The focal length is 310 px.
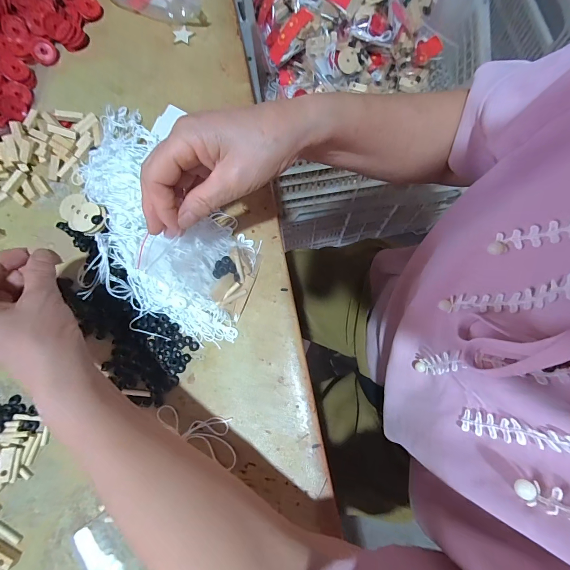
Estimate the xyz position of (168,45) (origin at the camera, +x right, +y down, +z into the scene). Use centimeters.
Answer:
(-15.1, -30.8, 40.1)

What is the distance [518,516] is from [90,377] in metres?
0.28

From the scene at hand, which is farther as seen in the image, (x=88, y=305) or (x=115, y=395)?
(x=88, y=305)

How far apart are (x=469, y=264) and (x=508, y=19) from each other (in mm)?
723

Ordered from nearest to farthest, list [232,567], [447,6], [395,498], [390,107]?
1. [232,567]
2. [390,107]
3. [395,498]
4. [447,6]

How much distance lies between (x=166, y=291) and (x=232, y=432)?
0.504 feet

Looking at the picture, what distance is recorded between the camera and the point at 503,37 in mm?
666

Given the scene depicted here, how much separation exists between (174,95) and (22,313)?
30.9 centimetres

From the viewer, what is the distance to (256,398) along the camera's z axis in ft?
1.01

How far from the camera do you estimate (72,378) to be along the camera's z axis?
215 millimetres

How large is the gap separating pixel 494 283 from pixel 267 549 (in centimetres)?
25.0

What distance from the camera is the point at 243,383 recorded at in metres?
0.31

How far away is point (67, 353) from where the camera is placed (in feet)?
0.73

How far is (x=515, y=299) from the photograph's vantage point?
22.3 cm

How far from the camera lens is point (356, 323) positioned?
0.48m

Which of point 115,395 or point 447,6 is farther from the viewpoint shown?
point 447,6

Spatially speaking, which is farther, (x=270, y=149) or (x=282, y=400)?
(x=282, y=400)

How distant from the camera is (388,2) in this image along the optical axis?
489 mm

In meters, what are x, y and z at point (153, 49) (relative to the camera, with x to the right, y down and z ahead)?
(-0.170, -0.304, 0.403)

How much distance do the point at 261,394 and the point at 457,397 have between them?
0.17m

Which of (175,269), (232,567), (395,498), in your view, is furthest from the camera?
(395,498)

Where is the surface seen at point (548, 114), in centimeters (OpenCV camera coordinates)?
(17.7, -11.5, 20.9)

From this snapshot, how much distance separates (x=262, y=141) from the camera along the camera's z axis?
0.696 feet
